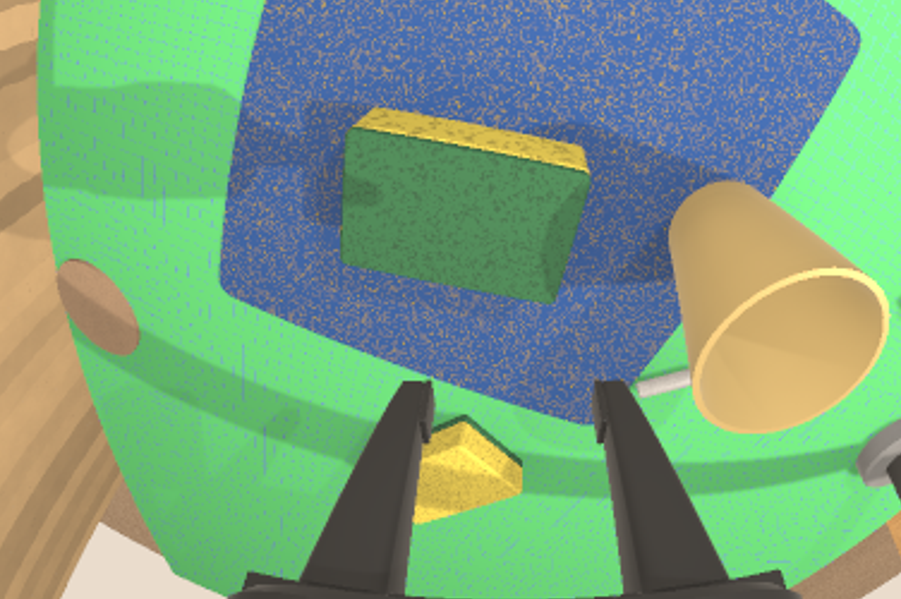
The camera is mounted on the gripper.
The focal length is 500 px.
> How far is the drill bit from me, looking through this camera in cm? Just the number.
30.2
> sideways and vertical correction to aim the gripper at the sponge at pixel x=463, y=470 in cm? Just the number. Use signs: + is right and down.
-3.5, 19.9
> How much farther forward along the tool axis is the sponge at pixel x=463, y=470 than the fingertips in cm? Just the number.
10.9
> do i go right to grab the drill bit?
yes
